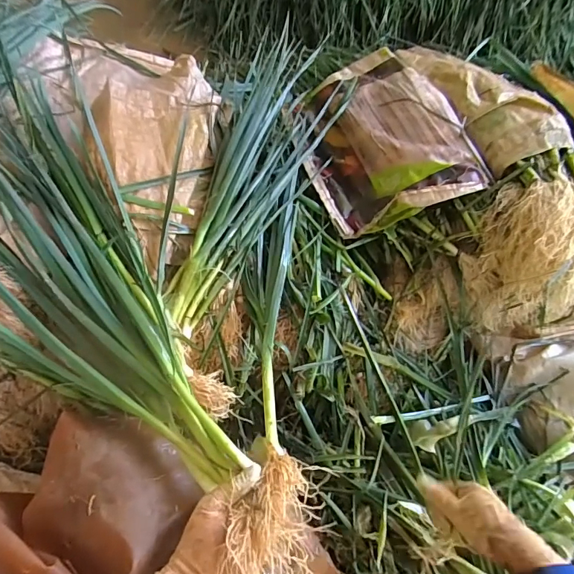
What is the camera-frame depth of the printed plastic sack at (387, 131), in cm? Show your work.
Edges: (341, 69), (418, 212)
Real size across the view ≈ 30.8 cm
Size in the image = sqrt((418 - 341)^2 + (212 - 69)^2) = 162 px
Focal length ≈ 420 px
Depth = focal length * real size / size in the image = 420 * 30.8 / 162 = 79.9 cm
